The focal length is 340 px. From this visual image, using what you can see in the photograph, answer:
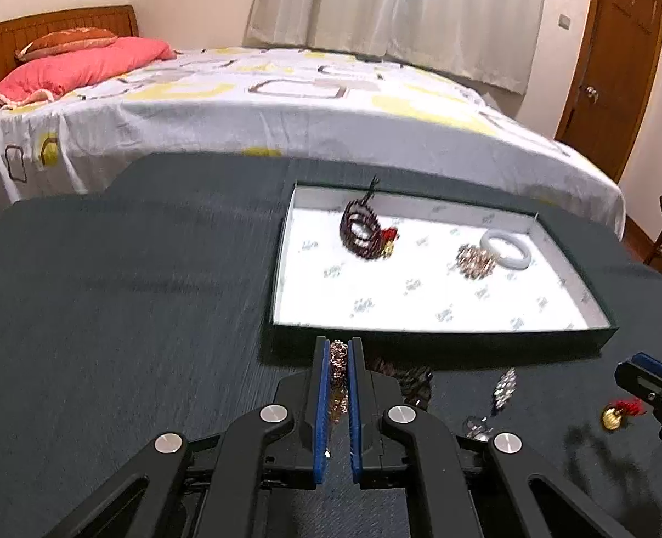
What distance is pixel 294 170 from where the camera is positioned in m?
0.50

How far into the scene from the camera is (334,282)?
297 mm

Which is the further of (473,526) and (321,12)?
(321,12)

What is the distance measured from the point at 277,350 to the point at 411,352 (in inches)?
3.71

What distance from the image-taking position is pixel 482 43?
1.44 metres

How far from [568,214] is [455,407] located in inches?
21.84

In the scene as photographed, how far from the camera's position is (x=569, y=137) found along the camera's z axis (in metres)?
1.77

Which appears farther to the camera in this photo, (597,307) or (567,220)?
(567,220)

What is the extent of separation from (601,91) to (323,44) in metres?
1.87

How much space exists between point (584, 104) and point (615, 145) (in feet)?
1.62

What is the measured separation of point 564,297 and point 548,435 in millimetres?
187

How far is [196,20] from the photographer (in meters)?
1.50

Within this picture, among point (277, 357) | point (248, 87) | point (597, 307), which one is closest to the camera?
point (277, 357)

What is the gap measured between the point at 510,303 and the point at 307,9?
1864mm

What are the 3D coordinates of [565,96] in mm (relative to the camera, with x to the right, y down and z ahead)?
(1544, -1137, 1621)

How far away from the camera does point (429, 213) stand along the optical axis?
0.39 meters

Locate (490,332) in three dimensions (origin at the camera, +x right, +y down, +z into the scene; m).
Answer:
(0.114, 0.046, 0.222)

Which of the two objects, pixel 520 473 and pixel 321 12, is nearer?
pixel 520 473

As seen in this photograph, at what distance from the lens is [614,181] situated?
6.328ft

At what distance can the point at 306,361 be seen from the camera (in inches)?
9.23

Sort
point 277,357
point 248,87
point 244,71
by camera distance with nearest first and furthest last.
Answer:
point 277,357 → point 248,87 → point 244,71

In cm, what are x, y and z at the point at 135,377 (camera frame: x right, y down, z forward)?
(-13.7, 7.5, 19.9)

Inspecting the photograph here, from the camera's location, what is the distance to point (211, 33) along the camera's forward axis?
1560 millimetres
